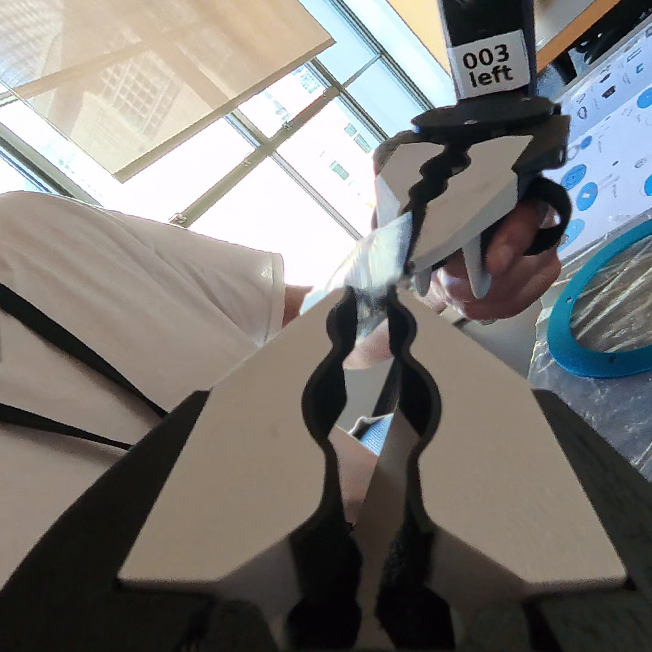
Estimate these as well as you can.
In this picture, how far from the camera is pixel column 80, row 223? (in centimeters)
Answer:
approx. 40.2 cm
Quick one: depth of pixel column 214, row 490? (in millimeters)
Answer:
approx. 77 mm
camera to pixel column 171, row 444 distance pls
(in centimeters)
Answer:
approx. 8.6 cm
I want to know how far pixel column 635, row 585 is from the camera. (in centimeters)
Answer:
approx. 5.8 cm
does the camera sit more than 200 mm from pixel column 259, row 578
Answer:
no
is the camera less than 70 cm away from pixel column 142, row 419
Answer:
yes
